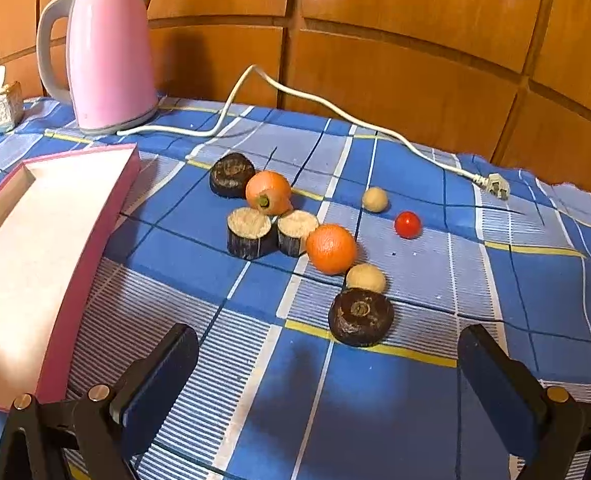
the red cherry tomato at pixel [407, 225] depth (from camera)	274 mm
range delta the wood-panelled wall at pixel [436, 2] minus the pale small fruit at pixel [366, 277]	103 mm
camera-to-spot at pixel [181, 51] distance	471 mm
the orange at pixel [269, 192] z distance from camera	248 mm
